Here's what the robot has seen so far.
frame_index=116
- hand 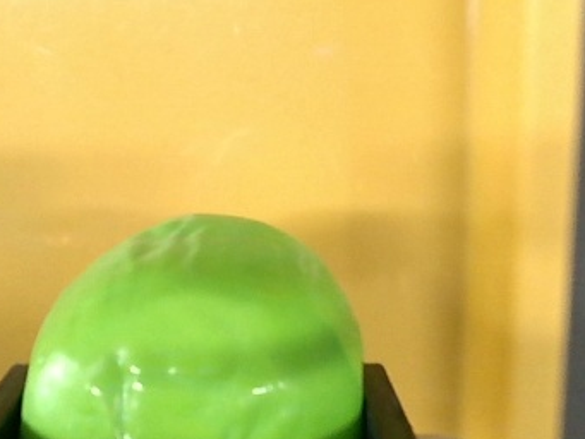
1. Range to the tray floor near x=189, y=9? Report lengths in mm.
Depth: 210 mm.
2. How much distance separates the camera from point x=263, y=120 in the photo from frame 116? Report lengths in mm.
It's 218 mm away.
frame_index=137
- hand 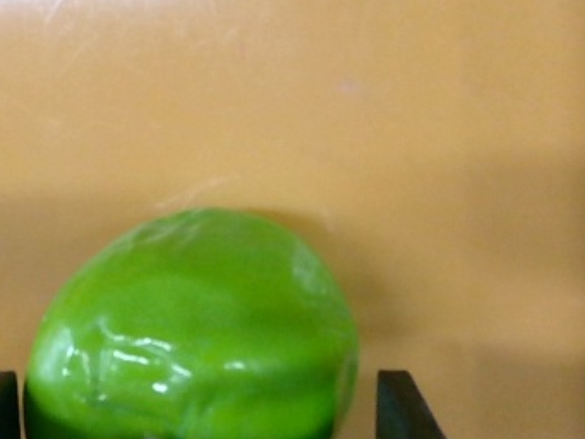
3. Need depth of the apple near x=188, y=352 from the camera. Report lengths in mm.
The depth is 127 mm.
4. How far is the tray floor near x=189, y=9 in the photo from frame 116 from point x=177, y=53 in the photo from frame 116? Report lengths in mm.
It's about 15 mm.
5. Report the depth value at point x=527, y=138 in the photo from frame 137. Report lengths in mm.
Looks like 177 mm.
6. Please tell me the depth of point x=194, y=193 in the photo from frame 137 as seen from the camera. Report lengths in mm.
That's 188 mm.
